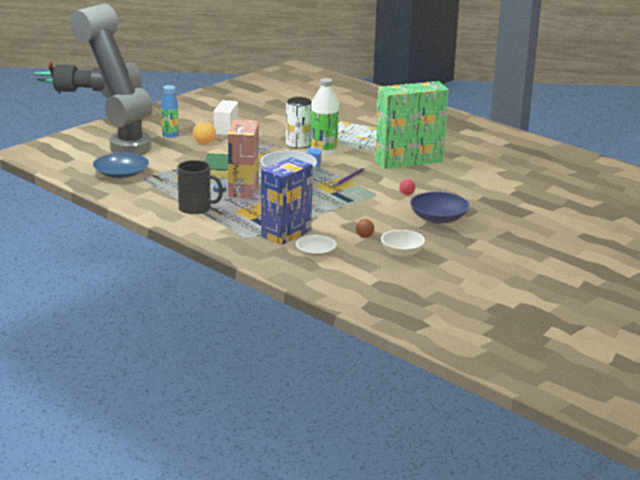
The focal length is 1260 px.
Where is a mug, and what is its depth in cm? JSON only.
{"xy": [196, 187], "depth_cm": 286.0}
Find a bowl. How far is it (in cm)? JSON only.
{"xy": [402, 242], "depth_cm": 276.2}
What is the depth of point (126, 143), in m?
3.181
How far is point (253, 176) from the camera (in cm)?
295.2
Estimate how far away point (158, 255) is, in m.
4.034
